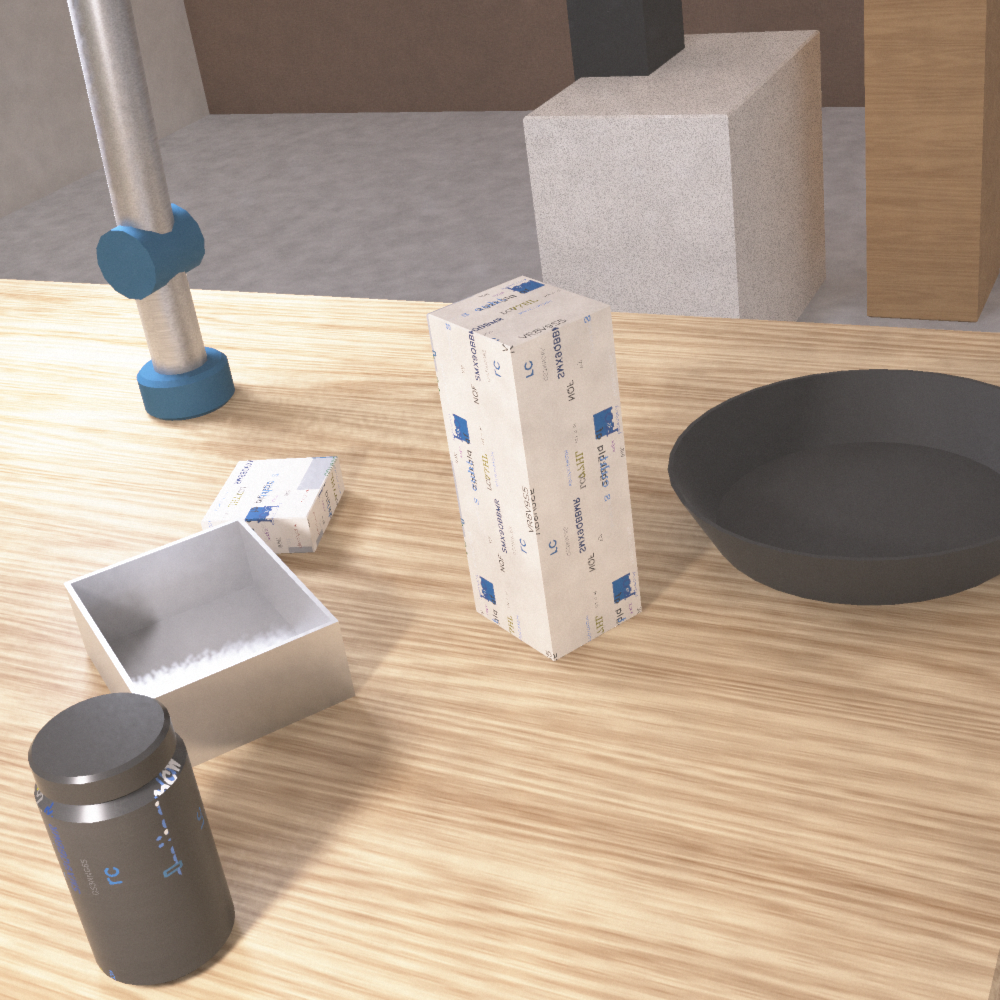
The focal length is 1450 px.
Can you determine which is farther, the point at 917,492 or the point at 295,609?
the point at 917,492

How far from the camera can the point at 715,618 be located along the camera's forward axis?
82.3 cm

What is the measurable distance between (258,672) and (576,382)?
0.227 meters

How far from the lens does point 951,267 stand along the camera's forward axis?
2.608 meters

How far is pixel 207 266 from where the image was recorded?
138.05 inches

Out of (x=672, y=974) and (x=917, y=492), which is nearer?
(x=672, y=974)

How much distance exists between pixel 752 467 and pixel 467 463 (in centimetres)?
24.5

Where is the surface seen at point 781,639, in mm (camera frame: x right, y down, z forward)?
(155, 77, 797)

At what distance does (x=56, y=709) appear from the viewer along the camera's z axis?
0.832 meters

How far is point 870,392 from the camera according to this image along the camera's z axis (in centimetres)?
97.0

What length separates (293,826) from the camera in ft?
2.350

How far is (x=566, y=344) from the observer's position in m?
0.736

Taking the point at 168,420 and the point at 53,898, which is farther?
the point at 168,420

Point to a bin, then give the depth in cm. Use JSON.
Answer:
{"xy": [209, 627], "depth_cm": 88.1}

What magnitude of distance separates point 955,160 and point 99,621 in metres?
2.045

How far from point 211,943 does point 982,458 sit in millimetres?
567

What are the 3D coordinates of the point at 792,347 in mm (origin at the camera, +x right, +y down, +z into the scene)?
(227, -119, 1127)

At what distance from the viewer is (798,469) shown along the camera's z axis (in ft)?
3.119
